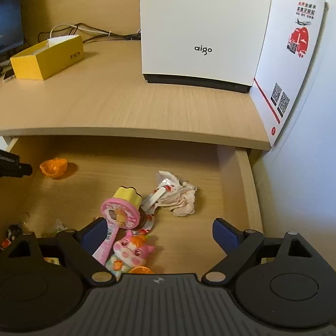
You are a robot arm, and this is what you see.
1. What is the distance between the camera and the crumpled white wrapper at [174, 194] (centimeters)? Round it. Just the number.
32
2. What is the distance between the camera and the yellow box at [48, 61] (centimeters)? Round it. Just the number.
39
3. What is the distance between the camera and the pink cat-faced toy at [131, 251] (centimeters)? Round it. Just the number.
25
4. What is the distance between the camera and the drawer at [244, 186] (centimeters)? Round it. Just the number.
25
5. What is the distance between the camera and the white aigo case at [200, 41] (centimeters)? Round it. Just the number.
30
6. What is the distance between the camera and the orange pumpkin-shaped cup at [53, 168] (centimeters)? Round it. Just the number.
35
